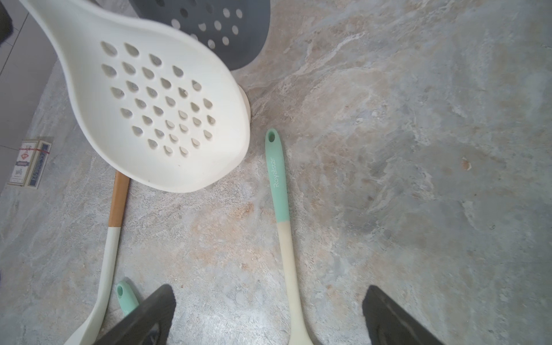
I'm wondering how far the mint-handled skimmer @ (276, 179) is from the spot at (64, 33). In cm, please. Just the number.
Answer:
19
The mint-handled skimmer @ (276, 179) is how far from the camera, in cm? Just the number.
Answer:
22
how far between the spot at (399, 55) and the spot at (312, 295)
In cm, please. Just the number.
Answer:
27
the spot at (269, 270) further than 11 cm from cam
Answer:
yes
